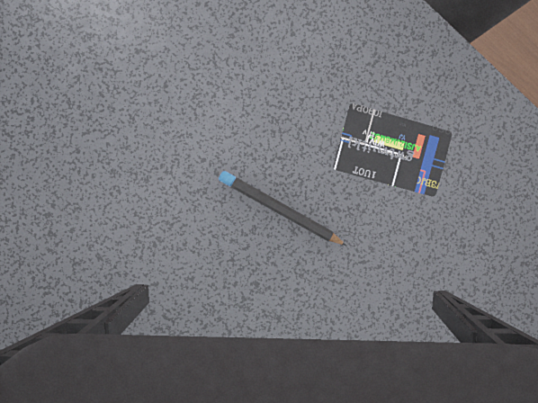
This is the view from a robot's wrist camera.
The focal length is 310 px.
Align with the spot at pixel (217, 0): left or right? left
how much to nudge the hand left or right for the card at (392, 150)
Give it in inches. 3.1 right
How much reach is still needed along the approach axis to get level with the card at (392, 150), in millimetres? 137
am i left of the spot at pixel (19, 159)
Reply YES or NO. NO.
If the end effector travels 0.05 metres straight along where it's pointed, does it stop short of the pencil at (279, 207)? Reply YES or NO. YES.
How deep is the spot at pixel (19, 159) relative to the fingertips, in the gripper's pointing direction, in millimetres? 116
